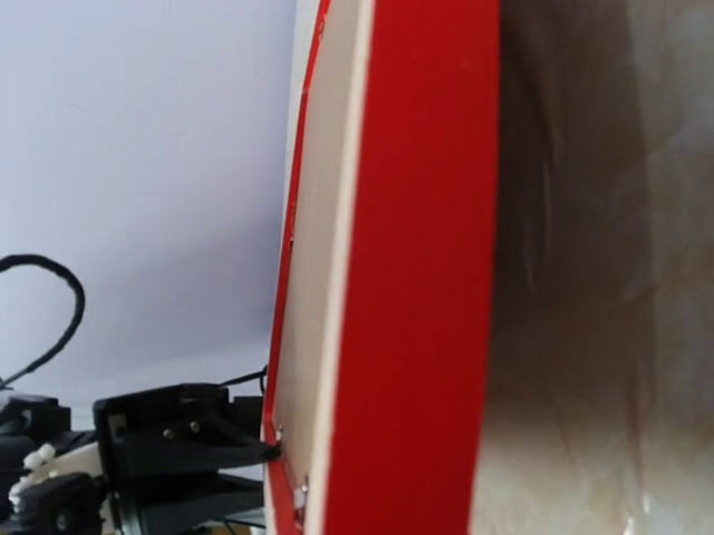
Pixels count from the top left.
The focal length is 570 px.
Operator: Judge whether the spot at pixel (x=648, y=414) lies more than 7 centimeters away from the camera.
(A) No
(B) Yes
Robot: (B) Yes
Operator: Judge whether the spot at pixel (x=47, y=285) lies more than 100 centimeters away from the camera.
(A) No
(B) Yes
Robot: (A) No
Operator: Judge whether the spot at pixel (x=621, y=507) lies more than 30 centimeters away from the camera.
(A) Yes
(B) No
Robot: (B) No
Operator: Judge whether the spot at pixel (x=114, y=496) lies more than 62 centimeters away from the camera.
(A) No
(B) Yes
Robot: (A) No
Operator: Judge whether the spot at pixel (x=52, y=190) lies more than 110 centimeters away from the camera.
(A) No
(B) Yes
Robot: (A) No
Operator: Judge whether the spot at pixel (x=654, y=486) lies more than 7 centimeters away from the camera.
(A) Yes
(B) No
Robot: (A) Yes
